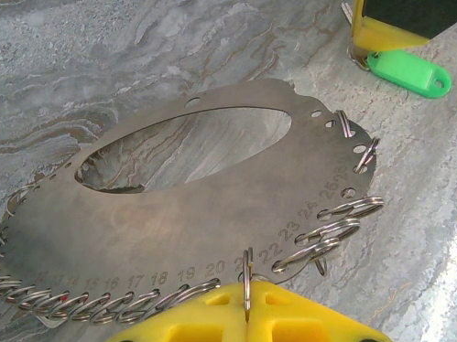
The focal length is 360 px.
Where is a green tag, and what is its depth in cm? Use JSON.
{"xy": [397, 67], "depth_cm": 20.0}
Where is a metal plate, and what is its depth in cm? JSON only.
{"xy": [77, 239], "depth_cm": 17.3}
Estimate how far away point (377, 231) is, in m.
0.177
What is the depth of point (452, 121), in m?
0.196
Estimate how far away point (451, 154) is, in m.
0.189
